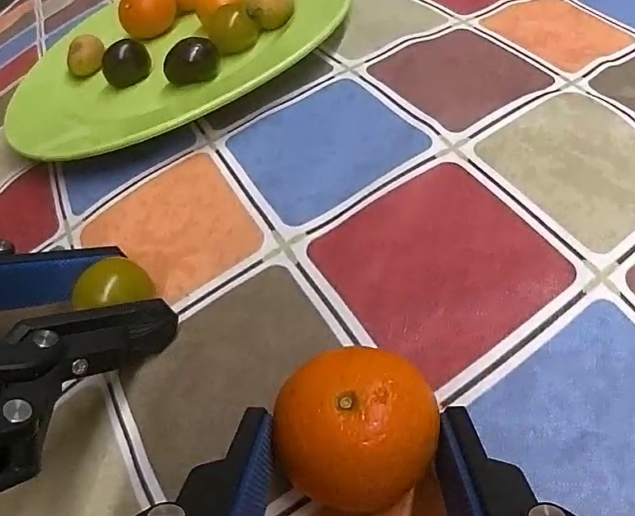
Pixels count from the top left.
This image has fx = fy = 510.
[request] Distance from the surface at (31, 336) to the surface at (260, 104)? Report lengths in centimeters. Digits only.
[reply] 15.6
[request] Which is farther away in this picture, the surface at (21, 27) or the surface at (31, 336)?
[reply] surface at (21, 27)
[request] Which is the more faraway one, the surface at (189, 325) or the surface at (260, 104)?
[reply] surface at (260, 104)
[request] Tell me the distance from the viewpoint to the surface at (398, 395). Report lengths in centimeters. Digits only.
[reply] 10.5
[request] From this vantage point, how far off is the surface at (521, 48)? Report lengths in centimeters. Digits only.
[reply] 22.8
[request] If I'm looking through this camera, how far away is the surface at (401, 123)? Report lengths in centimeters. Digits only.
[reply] 20.6
